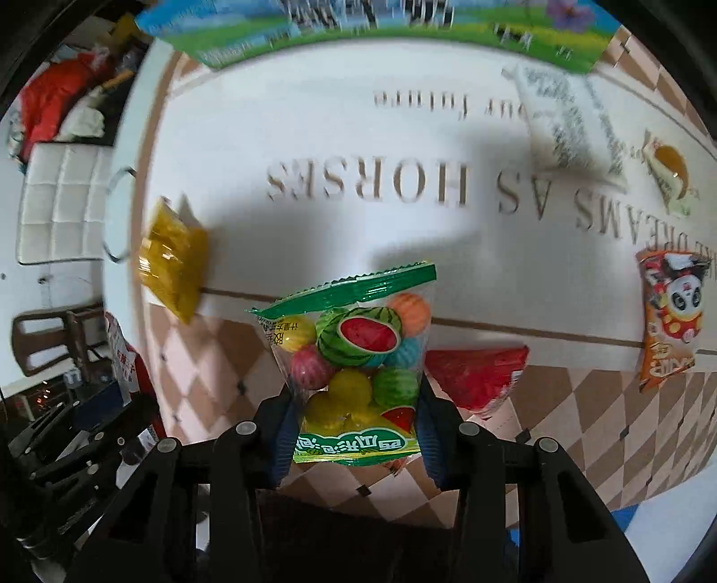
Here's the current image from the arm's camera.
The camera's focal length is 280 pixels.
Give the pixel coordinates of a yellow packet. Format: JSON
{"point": [173, 260]}
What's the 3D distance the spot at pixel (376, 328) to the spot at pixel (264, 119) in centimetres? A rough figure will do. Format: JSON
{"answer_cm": 20}
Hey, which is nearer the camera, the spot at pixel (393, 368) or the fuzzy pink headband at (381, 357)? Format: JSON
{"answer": null}
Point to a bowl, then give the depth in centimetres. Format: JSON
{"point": null, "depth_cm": null}
